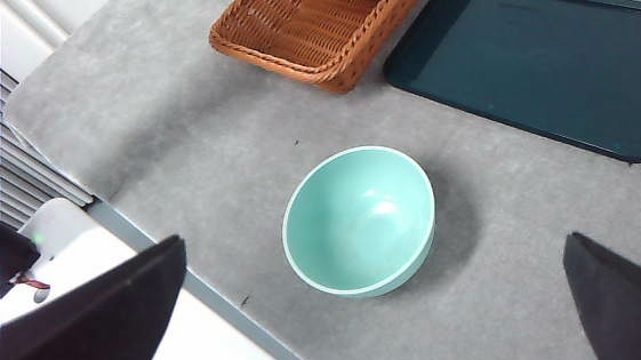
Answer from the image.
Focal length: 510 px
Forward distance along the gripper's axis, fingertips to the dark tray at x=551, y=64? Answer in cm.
about 35.5 centimetres

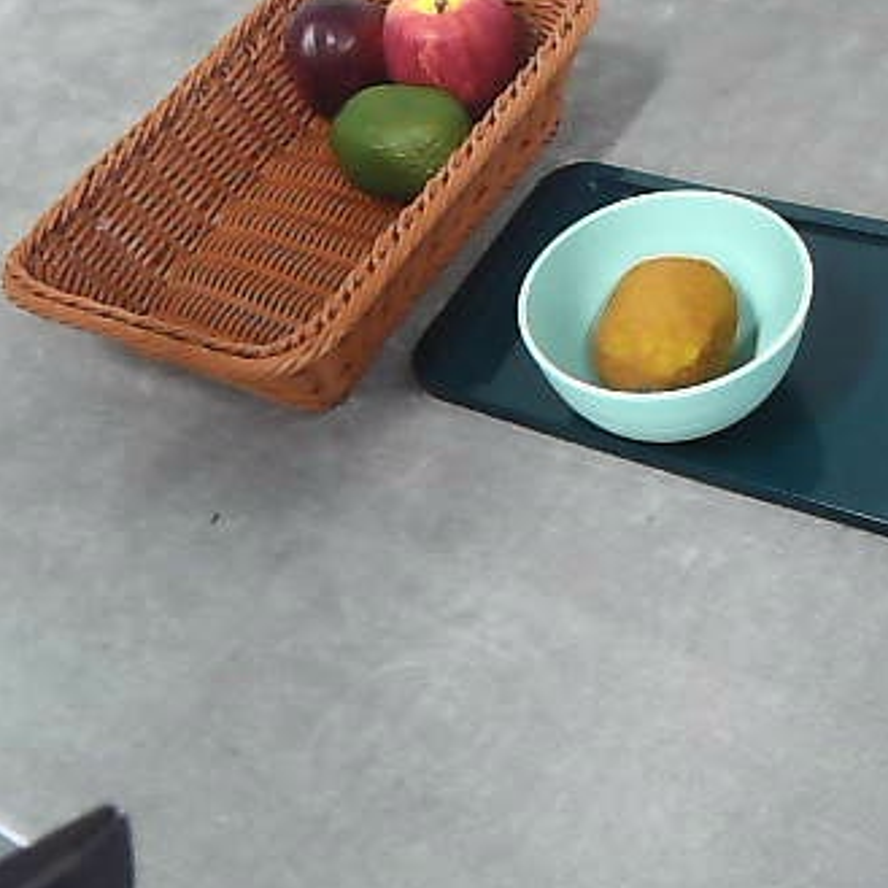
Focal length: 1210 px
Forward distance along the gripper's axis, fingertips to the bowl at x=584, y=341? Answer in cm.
about 41.8 centimetres

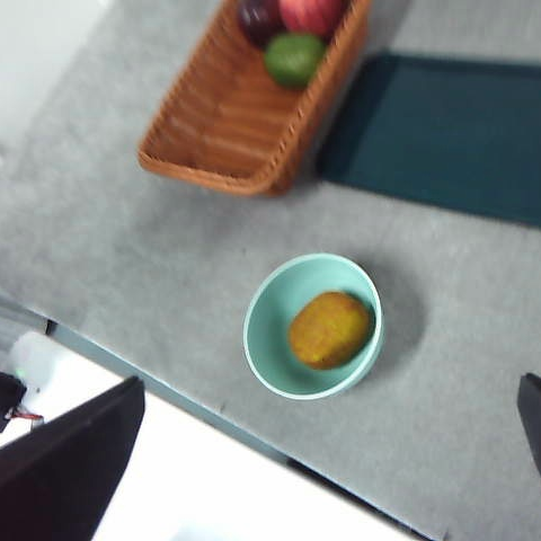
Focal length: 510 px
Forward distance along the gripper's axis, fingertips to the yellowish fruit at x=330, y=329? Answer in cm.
about 26.2 centimetres

